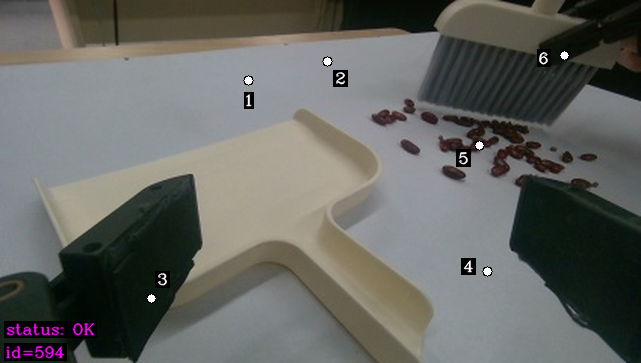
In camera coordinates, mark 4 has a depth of 7 in.
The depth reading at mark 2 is 16 in.
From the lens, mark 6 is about 11 in away.
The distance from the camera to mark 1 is 13 in.
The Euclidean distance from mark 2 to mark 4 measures 13 in.
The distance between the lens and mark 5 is 11 in.
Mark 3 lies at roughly 3 in from the camera.
